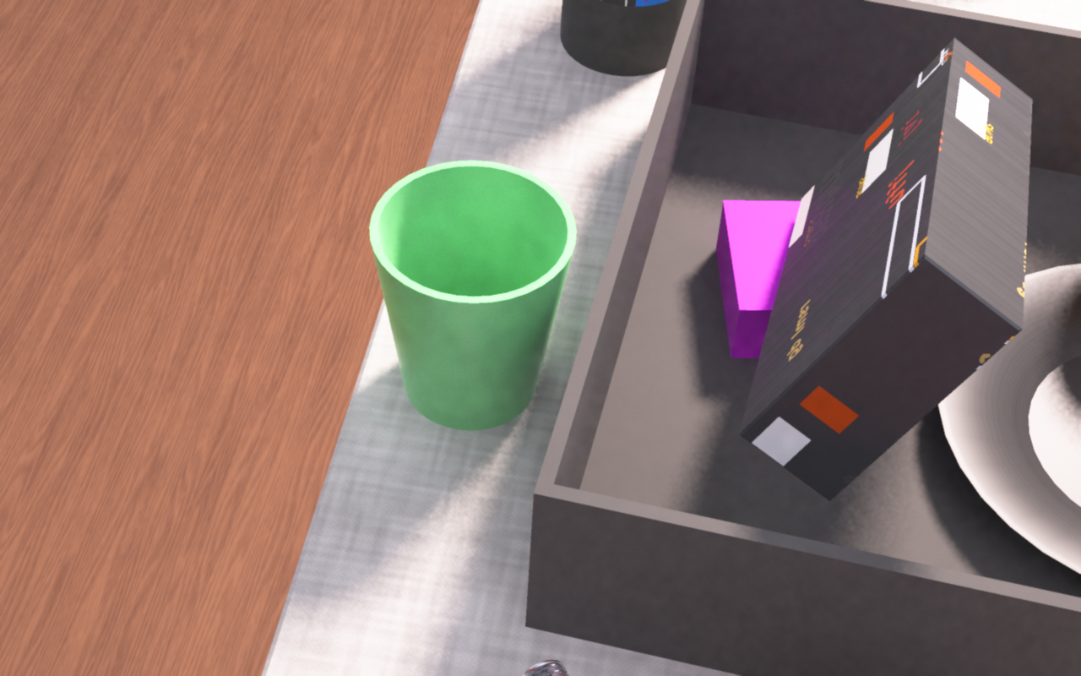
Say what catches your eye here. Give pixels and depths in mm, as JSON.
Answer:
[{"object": "box", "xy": [897, 275], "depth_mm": 547}]

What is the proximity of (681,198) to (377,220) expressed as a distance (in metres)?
0.18

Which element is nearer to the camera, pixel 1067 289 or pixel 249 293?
pixel 1067 289

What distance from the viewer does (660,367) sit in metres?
0.71

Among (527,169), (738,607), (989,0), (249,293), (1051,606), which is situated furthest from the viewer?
(249,293)

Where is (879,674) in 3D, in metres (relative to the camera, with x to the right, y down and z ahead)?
(0.113, 0.112, 0.594)

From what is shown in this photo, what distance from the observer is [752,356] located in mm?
710

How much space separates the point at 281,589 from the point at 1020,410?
1.12 m

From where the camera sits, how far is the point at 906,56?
0.77 m

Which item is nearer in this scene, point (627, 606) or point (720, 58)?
point (627, 606)

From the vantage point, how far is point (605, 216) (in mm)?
769

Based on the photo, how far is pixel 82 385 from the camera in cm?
186.4

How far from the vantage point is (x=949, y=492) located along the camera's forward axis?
669 millimetres

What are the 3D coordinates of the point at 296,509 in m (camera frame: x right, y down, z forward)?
(-0.242, 0.169, 1.766)

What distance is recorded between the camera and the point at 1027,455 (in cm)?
67.4

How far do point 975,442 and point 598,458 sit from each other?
141 mm

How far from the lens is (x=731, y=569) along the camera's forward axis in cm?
57.2

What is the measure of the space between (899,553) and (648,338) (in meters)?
0.14
